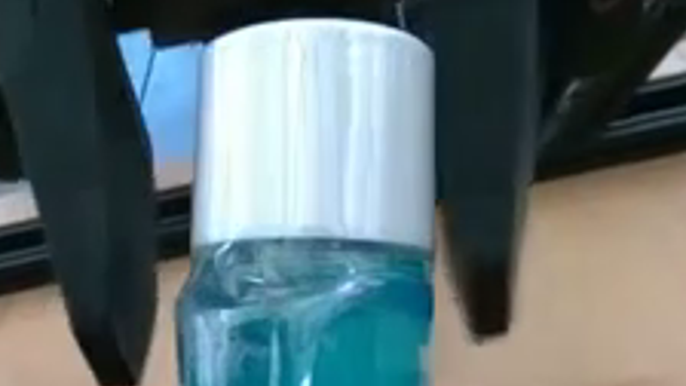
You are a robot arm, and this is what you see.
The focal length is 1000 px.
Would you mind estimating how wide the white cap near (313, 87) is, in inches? Looks like 0.8 in.
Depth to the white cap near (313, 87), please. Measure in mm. Estimated at 84 mm.
